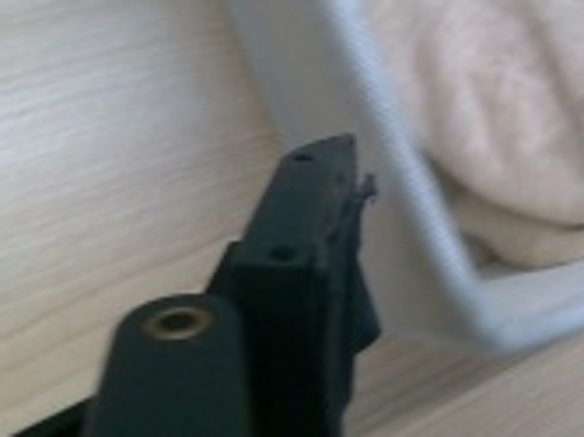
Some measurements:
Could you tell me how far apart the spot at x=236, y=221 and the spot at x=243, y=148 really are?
About 2.2 cm.

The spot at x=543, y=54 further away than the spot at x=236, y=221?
No.

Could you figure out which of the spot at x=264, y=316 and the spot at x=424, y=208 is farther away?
The spot at x=424, y=208.

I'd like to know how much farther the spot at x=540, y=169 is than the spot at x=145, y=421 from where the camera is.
About 12.1 cm.

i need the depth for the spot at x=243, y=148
About 22.7 cm.

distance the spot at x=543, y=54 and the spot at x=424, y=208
About 7.9 cm.

